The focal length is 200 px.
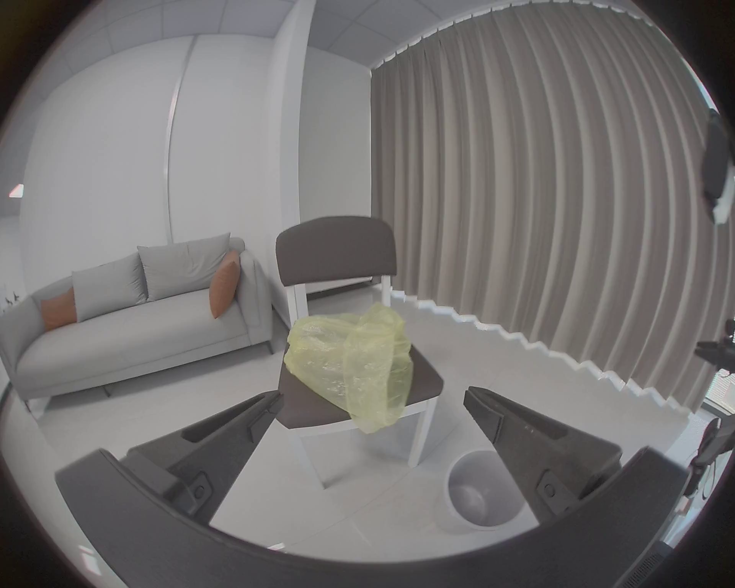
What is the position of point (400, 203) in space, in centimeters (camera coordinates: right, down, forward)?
(33.4, -95.1, 194.1)

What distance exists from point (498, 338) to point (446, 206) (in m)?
1.156

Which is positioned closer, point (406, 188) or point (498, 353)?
point (498, 353)

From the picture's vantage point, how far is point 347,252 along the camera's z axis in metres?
0.633

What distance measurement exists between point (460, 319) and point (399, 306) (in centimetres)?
60.5

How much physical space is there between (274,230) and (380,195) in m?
1.423

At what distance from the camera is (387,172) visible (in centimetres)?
197.2

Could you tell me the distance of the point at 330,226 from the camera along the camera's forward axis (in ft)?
1.980

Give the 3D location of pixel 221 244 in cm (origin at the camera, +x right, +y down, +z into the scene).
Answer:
(-111.3, -38.3, 126.8)

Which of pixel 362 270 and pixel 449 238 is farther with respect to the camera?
pixel 449 238

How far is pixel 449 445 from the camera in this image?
63.2cm

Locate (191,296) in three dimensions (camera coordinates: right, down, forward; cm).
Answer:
(-116.1, 1.3, 103.5)

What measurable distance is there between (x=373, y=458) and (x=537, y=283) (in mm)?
1445

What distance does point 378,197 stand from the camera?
218.7 centimetres

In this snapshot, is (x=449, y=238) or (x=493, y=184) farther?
(x=449, y=238)

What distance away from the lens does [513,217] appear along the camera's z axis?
1.194 metres

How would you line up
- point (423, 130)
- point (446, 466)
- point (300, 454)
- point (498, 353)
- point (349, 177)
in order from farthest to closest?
point (349, 177), point (423, 130), point (498, 353), point (446, 466), point (300, 454)

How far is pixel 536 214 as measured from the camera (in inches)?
40.57

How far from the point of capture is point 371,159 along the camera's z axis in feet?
6.850

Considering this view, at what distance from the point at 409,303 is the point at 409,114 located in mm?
1963

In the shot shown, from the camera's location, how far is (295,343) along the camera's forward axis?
16.20 inches

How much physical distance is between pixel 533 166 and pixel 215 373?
2.462m

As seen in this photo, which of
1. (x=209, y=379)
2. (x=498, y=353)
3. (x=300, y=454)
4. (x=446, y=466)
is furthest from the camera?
(x=498, y=353)
